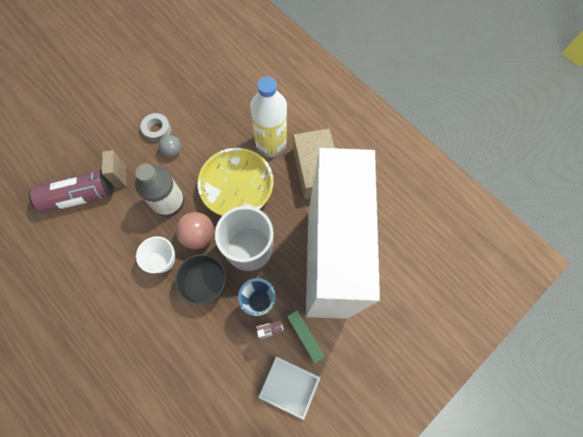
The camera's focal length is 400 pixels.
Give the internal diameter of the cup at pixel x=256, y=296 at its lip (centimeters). 5.0 cm.
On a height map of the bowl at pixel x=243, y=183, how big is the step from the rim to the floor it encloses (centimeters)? 2.7 cm.
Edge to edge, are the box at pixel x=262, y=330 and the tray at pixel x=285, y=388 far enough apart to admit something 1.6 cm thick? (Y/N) Y.
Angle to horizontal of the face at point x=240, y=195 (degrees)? 0 deg.
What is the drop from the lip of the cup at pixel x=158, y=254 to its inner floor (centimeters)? 4.4 cm.
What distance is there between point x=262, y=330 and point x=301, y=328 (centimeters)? 8.6 cm.
